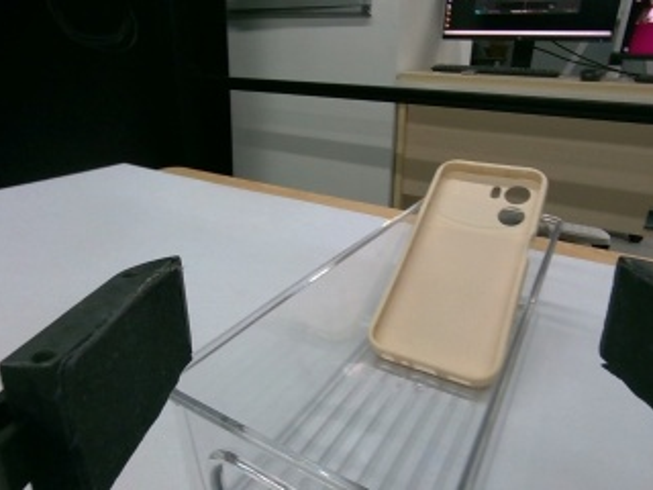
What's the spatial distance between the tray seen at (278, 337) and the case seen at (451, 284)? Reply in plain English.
I get 0.4 ft.
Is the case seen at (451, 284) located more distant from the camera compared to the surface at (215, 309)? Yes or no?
no
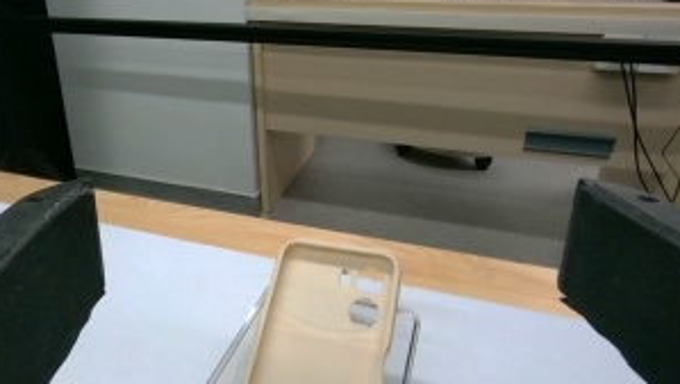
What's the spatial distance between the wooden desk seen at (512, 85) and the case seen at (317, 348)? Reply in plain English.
I get 4.0 ft.
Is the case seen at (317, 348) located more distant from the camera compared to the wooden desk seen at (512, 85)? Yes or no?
no
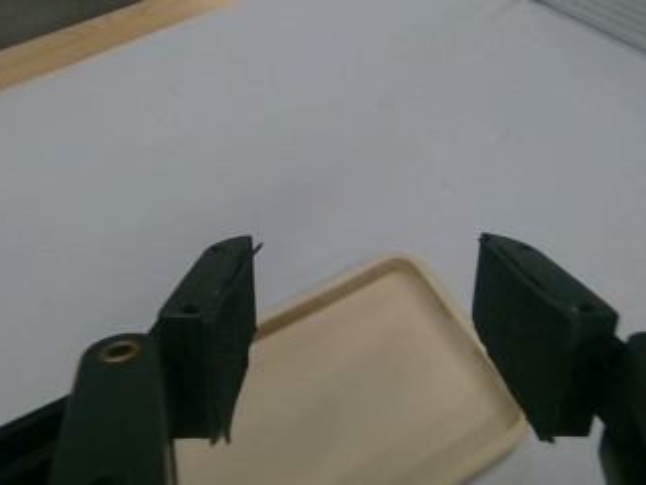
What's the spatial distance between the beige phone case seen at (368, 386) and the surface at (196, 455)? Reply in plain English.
I get 0.2 ft.
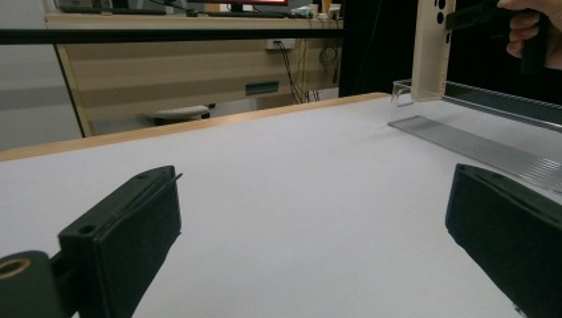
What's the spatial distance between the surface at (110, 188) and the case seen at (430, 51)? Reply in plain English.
I get 1.6 ft.
